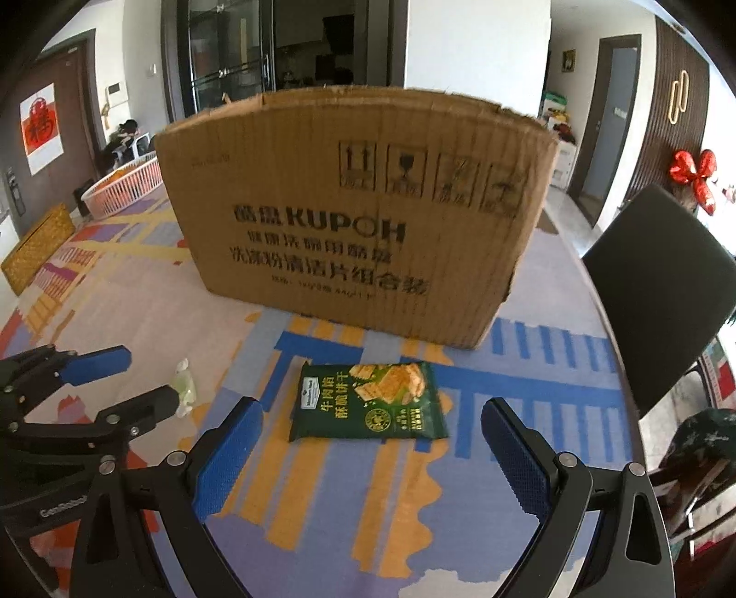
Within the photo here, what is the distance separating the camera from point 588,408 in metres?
0.15

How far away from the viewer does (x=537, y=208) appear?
10.2 cm

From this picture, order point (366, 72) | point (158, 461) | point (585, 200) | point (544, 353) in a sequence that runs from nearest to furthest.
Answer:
point (158, 461), point (544, 353), point (366, 72), point (585, 200)

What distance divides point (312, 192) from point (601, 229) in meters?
2.71

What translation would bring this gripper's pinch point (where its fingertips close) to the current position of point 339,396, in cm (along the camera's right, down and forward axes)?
(-2.0, 0.9, 2.7)

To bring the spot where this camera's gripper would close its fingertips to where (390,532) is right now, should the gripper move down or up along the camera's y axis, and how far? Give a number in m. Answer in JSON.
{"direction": "down", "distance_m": 0.073}

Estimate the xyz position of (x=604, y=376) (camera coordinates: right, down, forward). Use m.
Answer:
(0.191, 0.049, 0.172)

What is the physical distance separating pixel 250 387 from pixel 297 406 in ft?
0.13

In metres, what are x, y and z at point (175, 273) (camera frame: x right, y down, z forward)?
(-0.209, -0.046, 0.245)

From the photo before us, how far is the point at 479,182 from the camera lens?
0.10m

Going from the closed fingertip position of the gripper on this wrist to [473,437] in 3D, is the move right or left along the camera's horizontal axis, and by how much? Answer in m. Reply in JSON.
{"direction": "right", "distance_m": 0.058}

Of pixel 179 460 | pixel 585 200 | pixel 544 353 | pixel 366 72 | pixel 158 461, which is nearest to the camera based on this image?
pixel 179 460

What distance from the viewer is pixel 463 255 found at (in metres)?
0.13

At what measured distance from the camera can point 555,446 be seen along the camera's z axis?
0.14 m

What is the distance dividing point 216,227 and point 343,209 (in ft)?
0.30

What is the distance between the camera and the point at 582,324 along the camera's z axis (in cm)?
20.9

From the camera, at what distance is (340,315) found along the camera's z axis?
196 mm

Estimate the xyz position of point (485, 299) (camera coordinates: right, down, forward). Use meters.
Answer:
(0.063, -0.009, 0.148)

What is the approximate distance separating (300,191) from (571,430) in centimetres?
22.0

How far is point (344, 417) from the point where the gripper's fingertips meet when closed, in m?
0.03

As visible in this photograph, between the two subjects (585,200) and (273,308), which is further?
(585,200)

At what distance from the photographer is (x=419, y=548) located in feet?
0.35

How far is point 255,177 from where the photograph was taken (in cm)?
12.4

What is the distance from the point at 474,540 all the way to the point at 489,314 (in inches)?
5.11

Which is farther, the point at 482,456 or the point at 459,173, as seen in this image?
the point at 482,456

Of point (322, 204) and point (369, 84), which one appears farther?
point (369, 84)

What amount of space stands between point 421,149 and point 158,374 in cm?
22.4
